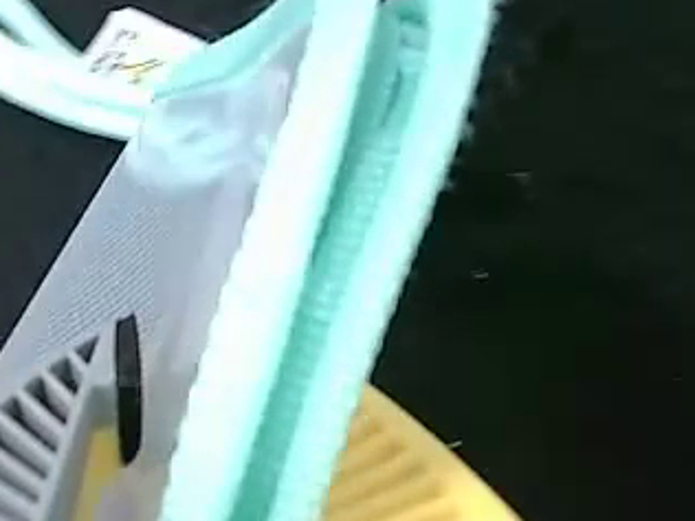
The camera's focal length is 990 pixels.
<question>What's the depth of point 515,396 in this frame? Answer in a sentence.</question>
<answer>In camera coordinates, point 515,396 has a depth of 22.8 cm.</answer>
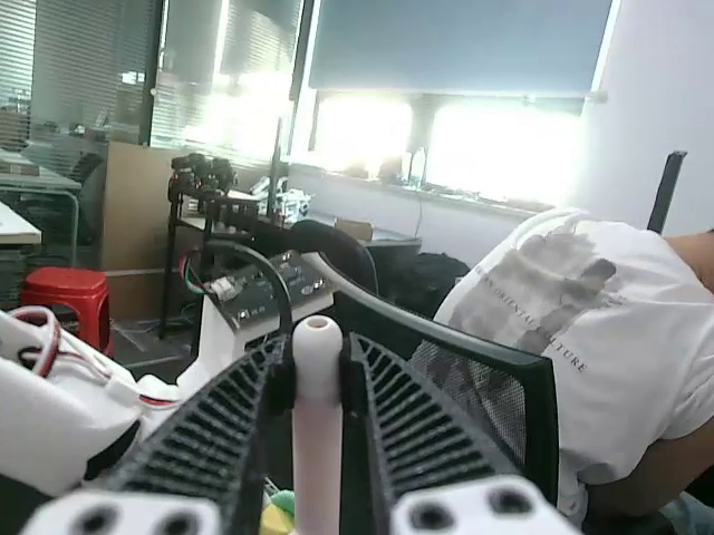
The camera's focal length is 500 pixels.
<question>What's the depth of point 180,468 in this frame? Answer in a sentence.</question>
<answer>In camera coordinates, point 180,468 has a depth of 8.2 cm.</answer>
